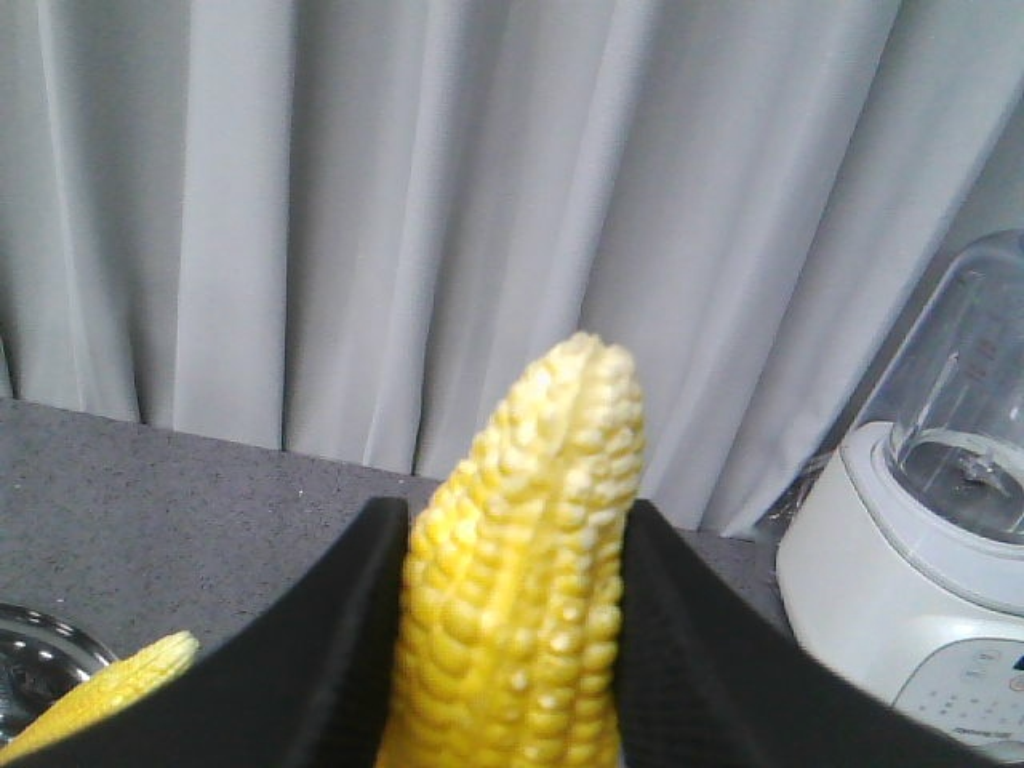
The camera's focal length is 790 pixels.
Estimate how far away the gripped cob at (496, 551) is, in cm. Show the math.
True span ≈ 2.8 cm
Edge pixels: (410, 544), (617, 561)
Span in pixels = sqrt((617 - 410)^2 + (561 - 544)^2) = 208 px
Distance from the camera = focal length * true span / span in pixels = 790 * 2.8 / 208 = 10.6 cm
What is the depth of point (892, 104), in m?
0.566
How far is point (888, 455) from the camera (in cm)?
60.6
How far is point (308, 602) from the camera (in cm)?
8.5
